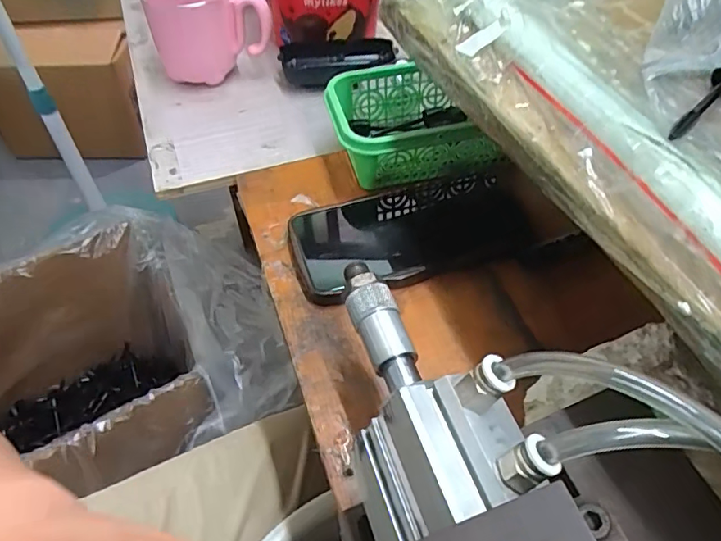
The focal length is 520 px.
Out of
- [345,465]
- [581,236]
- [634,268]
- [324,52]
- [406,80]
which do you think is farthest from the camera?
[324,52]

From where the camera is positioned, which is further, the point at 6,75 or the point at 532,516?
the point at 6,75

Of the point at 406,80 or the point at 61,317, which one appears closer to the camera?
the point at 406,80

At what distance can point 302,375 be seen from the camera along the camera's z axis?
0.31 m

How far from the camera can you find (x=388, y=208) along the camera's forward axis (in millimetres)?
416

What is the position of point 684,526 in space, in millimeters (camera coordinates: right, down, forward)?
(125, 99, 209)

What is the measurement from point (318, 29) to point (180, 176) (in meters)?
0.20

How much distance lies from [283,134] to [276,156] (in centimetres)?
3.2

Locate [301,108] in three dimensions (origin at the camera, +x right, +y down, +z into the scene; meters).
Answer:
(-0.054, -0.148, 0.476)

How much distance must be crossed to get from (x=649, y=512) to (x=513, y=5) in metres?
0.25

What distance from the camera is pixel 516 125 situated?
0.807 ft

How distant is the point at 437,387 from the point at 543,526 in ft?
0.20

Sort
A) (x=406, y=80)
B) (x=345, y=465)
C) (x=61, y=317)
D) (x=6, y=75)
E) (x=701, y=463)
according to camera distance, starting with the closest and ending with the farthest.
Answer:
(x=701, y=463) → (x=345, y=465) → (x=406, y=80) → (x=61, y=317) → (x=6, y=75)

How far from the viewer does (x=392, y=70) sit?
413mm

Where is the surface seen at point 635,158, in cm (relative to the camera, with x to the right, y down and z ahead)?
(10.6, -4.3, 20.7)

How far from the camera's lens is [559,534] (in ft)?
0.52

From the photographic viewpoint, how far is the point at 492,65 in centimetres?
26.9

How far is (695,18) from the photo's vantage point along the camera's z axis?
0.25m

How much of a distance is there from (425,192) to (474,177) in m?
0.04

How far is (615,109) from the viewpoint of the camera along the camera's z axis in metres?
0.22

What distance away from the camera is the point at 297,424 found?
0.47 meters

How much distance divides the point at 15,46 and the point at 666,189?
105.1 cm

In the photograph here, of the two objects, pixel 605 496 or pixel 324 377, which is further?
pixel 324 377
